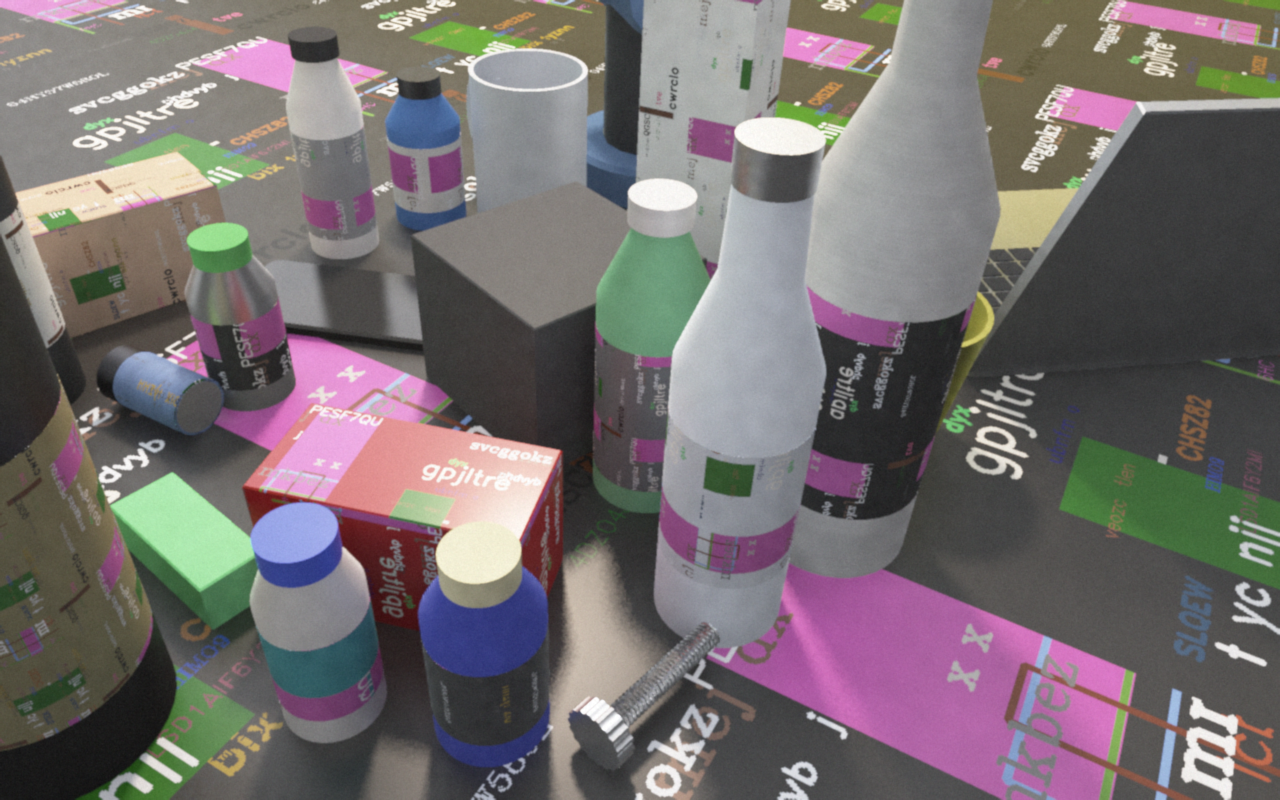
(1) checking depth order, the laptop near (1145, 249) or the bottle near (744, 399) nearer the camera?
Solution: That would be the bottle.
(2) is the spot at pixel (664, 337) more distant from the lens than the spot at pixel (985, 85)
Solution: No.
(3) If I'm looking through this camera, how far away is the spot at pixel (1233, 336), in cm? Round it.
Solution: Maybe 62 cm.
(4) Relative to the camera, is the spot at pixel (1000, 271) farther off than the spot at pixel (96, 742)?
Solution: Yes.
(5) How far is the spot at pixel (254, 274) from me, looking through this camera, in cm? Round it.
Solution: 53 cm, roughly.
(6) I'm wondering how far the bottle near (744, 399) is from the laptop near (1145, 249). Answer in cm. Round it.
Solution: About 30 cm.
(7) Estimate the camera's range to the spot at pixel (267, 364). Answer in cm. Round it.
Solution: Roughly 55 cm from the viewpoint.
